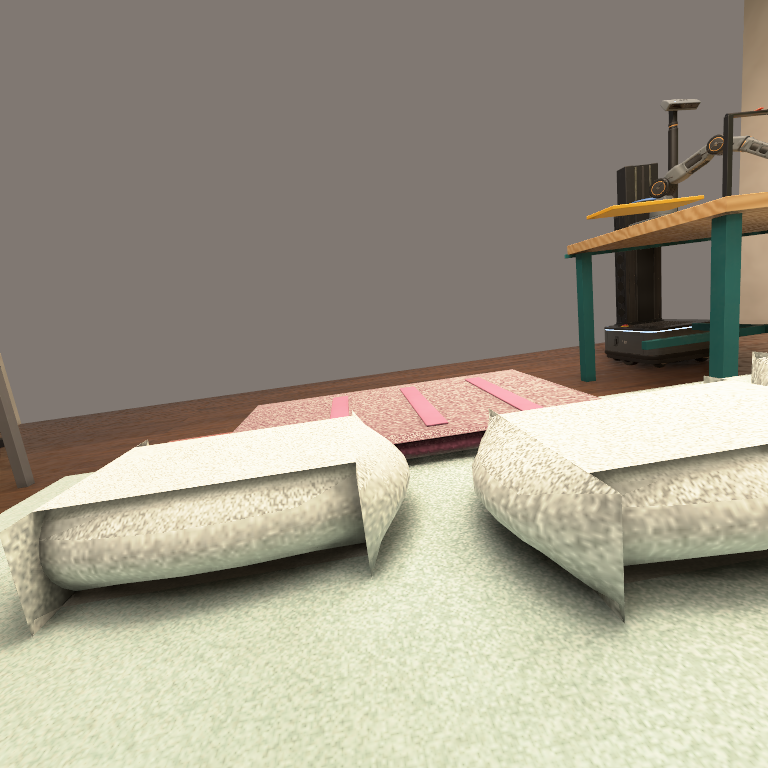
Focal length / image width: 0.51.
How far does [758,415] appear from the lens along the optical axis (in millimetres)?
498

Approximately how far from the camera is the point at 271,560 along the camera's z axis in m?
0.555

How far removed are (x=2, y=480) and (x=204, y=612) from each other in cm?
219.1

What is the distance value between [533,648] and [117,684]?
38.9 cm

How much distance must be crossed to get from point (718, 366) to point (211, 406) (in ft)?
10.105

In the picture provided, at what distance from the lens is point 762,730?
0.915ft

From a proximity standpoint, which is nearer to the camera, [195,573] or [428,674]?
[428,674]

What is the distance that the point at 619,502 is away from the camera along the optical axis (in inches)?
14.18

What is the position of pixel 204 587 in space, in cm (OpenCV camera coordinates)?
(-22.6, 25.7, 51.5)

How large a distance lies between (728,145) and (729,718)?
2.502 meters

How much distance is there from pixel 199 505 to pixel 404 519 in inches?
11.35

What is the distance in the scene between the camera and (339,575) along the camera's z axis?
0.504 metres

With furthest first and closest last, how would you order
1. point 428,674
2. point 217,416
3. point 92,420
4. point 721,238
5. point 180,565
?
1. point 92,420
2. point 217,416
3. point 721,238
4. point 180,565
5. point 428,674

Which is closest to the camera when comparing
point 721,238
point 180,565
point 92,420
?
point 180,565

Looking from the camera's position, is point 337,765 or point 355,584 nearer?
point 337,765

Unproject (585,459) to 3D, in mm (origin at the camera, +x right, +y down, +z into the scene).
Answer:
(215, 81, 436)

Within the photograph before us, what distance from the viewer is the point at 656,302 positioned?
2775mm

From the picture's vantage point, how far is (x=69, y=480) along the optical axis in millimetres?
1008

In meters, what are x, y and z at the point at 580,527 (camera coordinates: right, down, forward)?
(0.189, 0.138, 0.392)

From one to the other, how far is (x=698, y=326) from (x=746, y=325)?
0.941 feet

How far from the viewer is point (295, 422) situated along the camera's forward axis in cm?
108.9

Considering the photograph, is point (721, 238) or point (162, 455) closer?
point (162, 455)

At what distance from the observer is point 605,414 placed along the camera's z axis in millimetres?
576
